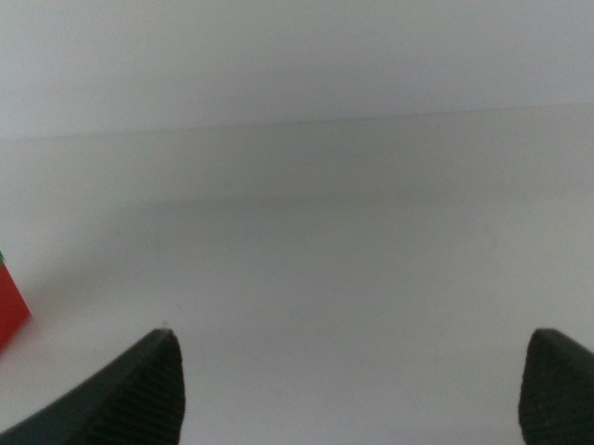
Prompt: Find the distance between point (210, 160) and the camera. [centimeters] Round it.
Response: Close to 55 centimeters.

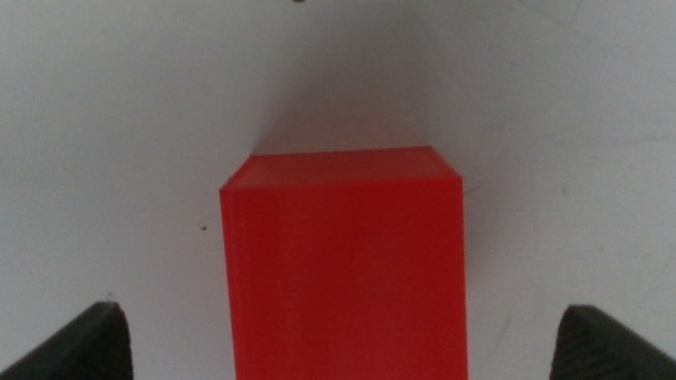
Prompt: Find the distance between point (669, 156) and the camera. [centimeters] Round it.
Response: Close to 19 centimeters.

